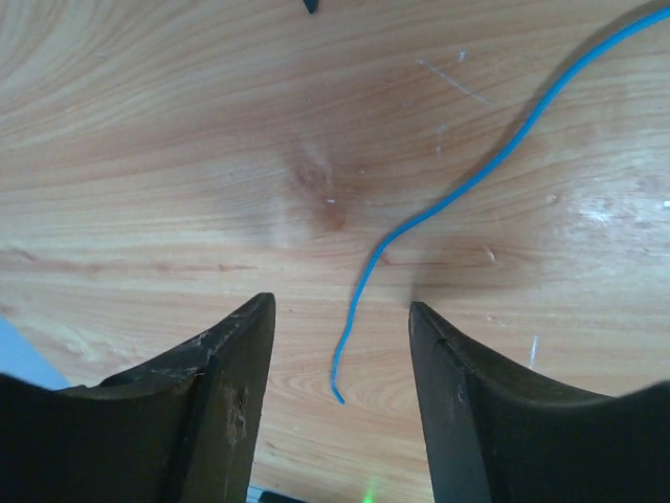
Query: Distance, the point at <296, 358> to the point at <546, 340> (cm)? Reply in plain English.
Result: Between the point at <296, 358> and the point at <546, 340>, the distance is 11.6 cm.
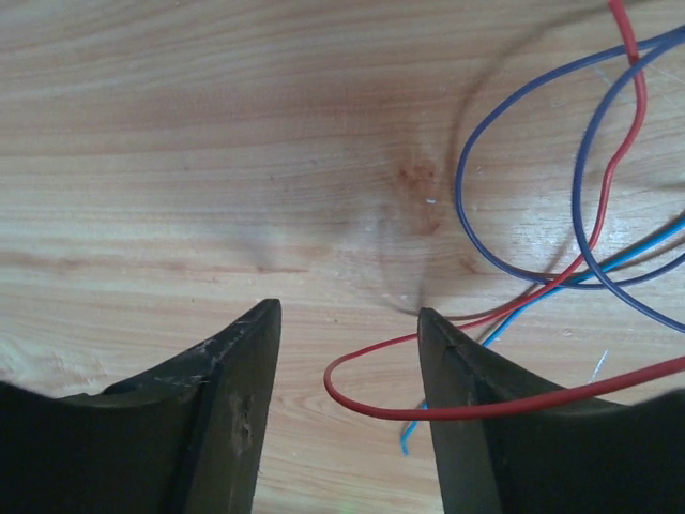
Query: Distance, the point at <189, 183> to the point at <410, 498> (cm)? Reply in plain English.
Result: Between the point at <189, 183> and the point at <410, 498>, the distance is 20.9 cm.
